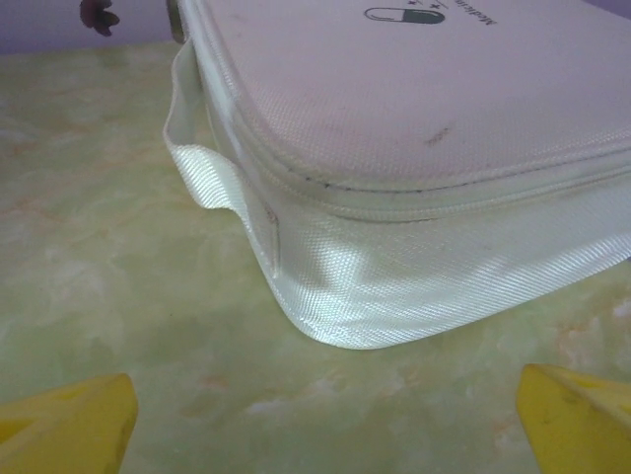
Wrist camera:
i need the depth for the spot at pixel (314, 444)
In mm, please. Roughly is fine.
140 mm

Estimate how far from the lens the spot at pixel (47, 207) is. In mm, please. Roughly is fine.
213 mm

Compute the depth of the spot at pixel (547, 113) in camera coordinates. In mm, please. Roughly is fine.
129 mm

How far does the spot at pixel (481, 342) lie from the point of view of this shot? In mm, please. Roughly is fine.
172 mm

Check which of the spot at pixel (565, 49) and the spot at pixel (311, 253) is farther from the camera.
The spot at pixel (565, 49)

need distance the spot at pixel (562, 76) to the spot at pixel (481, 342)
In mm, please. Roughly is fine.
115 mm

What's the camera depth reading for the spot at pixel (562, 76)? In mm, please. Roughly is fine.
149 mm

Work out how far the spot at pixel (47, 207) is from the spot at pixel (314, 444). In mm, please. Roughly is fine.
191 mm

